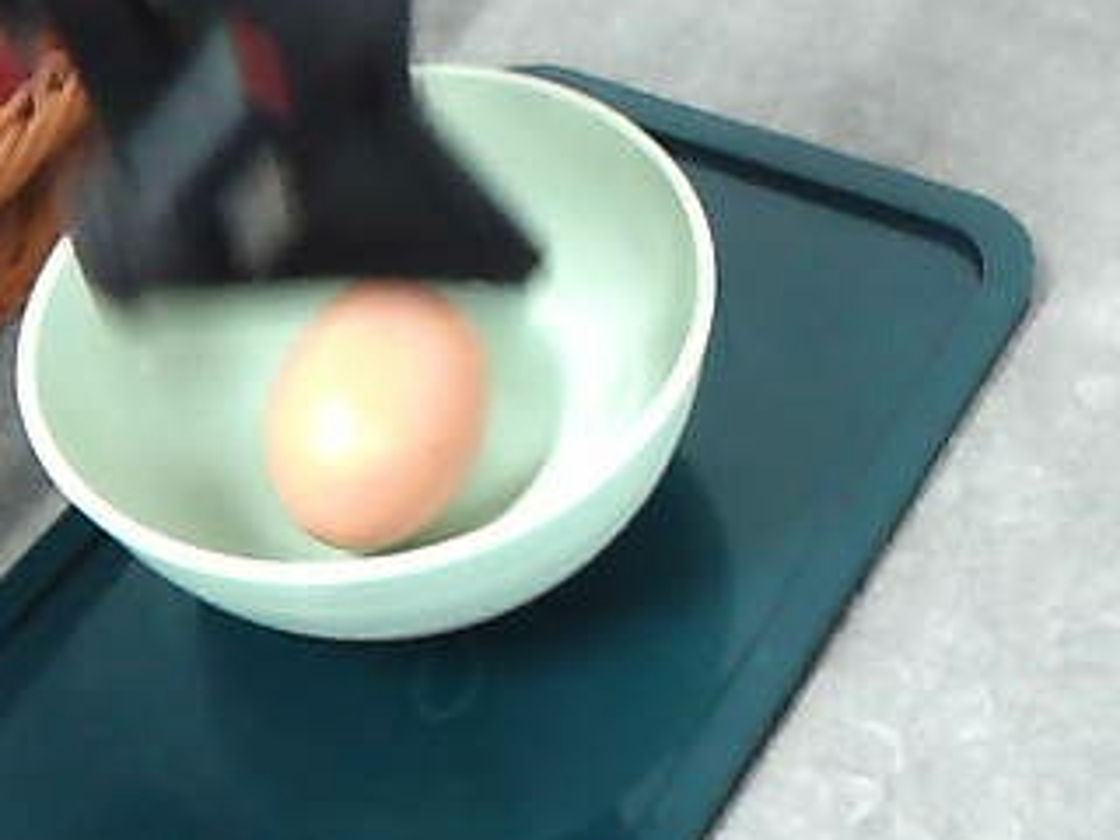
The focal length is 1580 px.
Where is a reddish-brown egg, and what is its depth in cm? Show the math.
Location: (376, 418)
Edges: (260, 420), (484, 420)
Apparent size = 484 − 260 = 224 px
Real size ≈ 4.4 cm
Depth = focal length × real size ÷ apparent size = 1580 × 4.4 ÷ 224 = 31.0 cm
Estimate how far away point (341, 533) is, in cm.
30.9
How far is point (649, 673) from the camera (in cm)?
31.9
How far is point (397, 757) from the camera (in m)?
0.313
